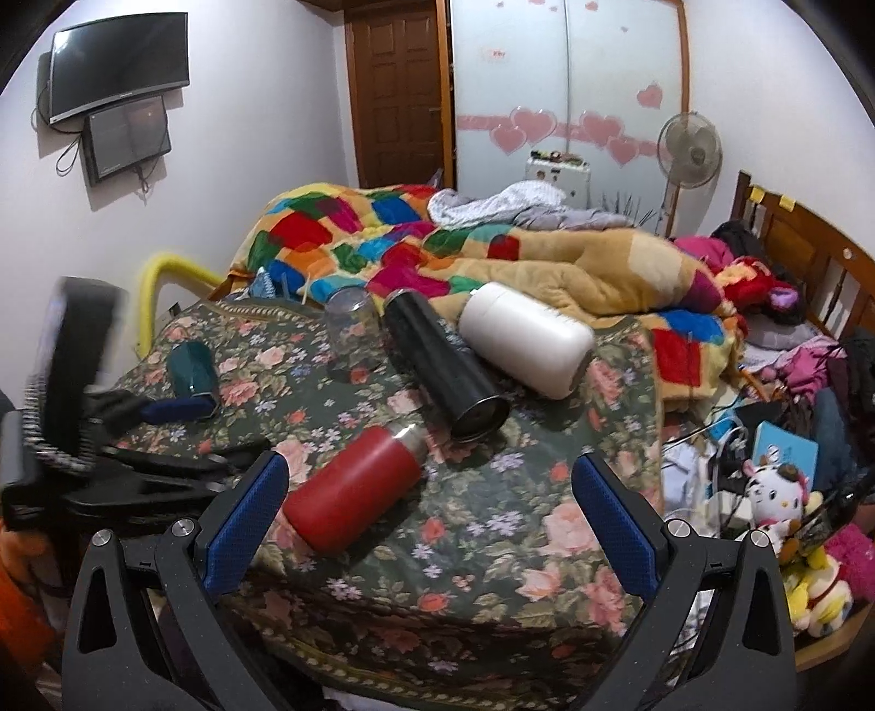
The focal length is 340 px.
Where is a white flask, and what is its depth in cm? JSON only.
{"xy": [525, 339], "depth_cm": 31.9}
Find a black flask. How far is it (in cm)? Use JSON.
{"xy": [443, 366], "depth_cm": 31.6}
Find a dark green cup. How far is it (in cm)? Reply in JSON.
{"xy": [192, 366], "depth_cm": 34.8}
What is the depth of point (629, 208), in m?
1.75
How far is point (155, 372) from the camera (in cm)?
47.7
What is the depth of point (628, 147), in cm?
151.0
